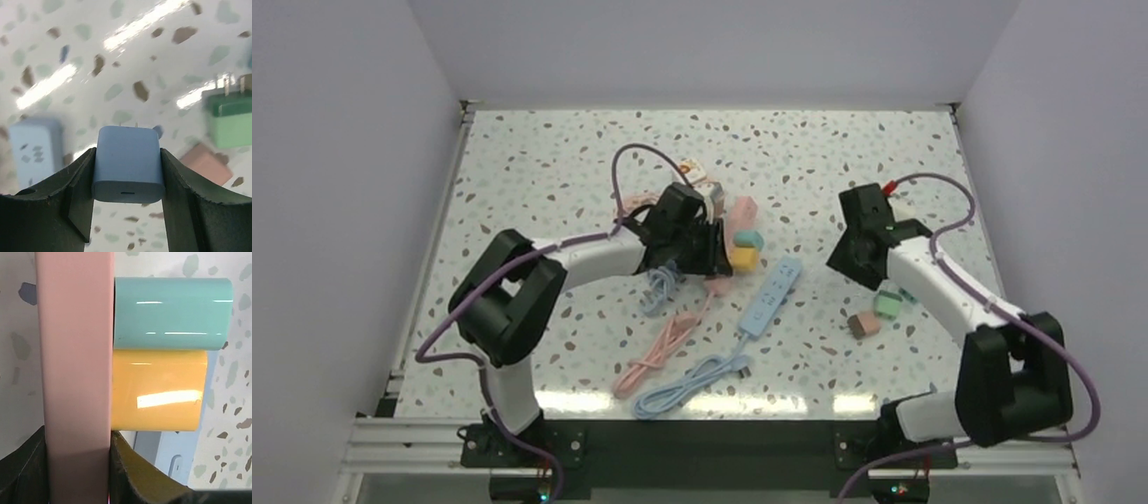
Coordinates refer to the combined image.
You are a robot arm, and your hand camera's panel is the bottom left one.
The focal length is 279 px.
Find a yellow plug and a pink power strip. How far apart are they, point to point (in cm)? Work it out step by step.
Yellow plug: at (158, 391), depth ≈ 12.4 cm
Pink power strip: at (74, 354), depth ≈ 10.1 cm
Gap in the image plane ≈ 3.8 cm
Depth gap = 12.4 - 10.1 = 2.3 cm
Distance = √(gap in the image plane² + depth gap²) = √(3.8² + 2.3²) = 4.4 cm
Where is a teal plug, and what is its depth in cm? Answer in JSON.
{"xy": [173, 312], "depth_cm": 10.9}
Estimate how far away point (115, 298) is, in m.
0.108
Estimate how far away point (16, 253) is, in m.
0.146
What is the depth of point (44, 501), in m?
0.108
